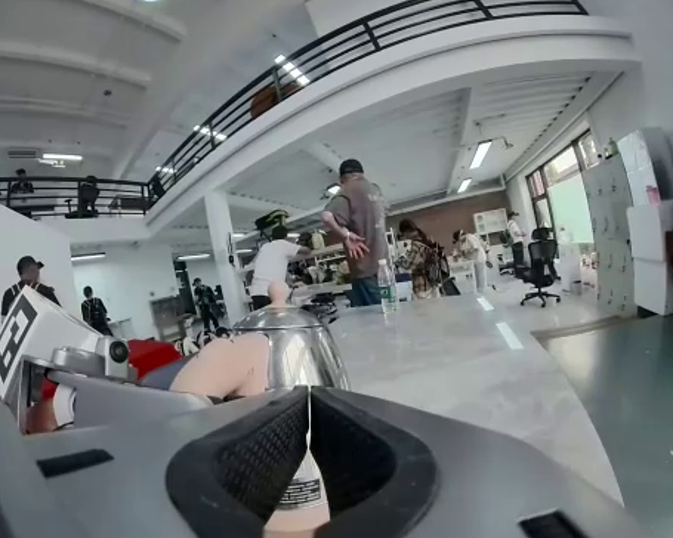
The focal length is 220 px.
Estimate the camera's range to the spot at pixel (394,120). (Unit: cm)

It's roughly 258.2 centimetres from the lens.

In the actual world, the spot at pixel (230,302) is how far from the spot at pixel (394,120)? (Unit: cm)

Around 329.9 centimetres.

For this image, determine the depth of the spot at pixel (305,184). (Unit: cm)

It's roughly 390.3 centimetres from the lens.

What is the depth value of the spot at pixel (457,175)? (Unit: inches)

Somewhere near 184.2 inches.

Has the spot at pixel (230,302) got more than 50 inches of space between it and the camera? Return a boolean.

True

